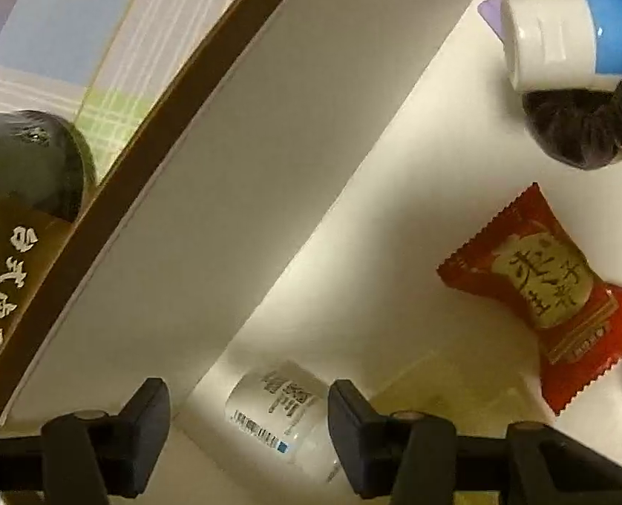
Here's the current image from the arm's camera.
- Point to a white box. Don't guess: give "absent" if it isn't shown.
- 189,199
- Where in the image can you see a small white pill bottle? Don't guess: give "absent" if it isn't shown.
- 280,423
